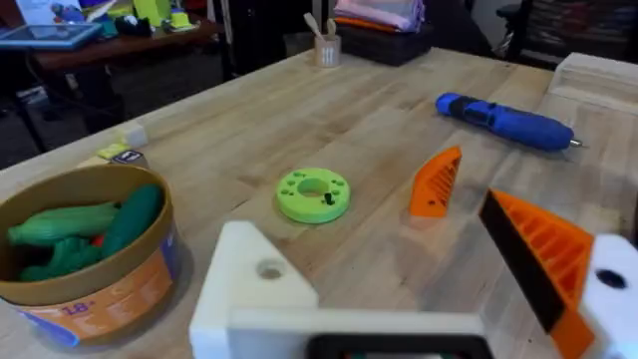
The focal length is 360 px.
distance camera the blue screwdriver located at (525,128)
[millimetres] 540 mm
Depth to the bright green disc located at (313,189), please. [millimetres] 469 mm
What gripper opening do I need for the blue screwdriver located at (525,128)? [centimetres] 4.5 cm
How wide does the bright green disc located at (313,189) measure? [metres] 0.088 m
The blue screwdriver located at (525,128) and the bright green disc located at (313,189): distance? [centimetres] 33.6 cm
